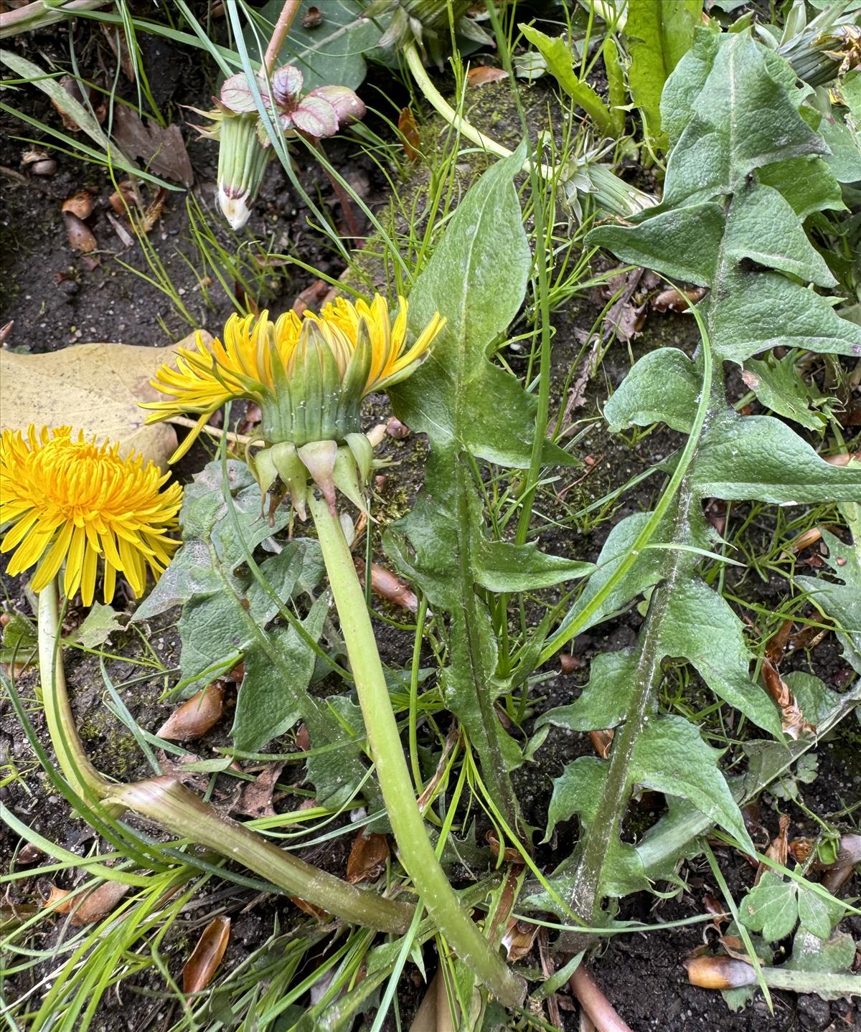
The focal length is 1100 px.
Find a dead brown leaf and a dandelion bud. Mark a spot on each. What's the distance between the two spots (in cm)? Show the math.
Dead brown leaf: pixel (785, 702), depth ≈ 17.9 cm
Dandelion bud: pixel (240, 166), depth ≈ 20.2 cm
Difference across the image ≈ 13.3 cm
Depth difference = 20.2 - 17.9 = 2.3 cm
Total distance = √(difference across the image² + depth difference²) = √(13.3² + 2.3²) = 13.5 cm
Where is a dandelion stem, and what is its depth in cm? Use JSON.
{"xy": [400, 773], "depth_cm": 13.8}
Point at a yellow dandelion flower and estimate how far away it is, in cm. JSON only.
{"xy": [295, 369], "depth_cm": 14.4}
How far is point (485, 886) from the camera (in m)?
0.171
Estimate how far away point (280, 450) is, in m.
0.144
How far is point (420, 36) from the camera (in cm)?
22.1
